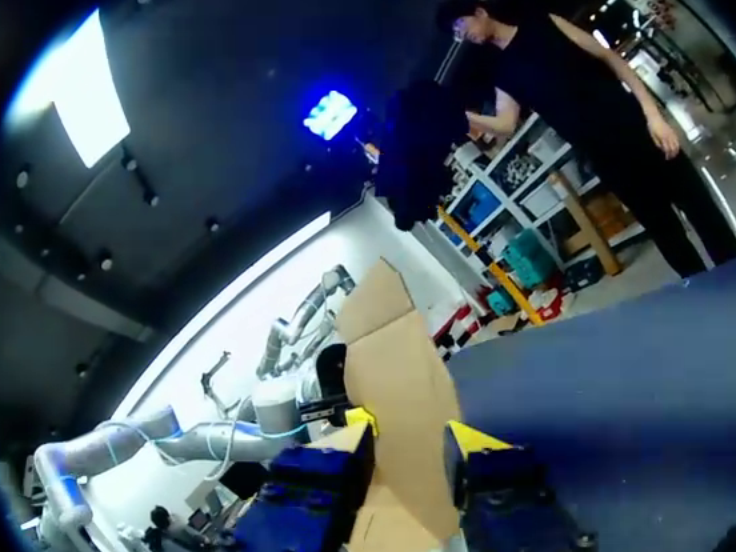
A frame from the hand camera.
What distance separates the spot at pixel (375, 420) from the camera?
0.25 m
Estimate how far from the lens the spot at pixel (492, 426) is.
0.34 m
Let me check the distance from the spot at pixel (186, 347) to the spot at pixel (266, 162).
2.40 m
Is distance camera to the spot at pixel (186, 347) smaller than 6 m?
yes
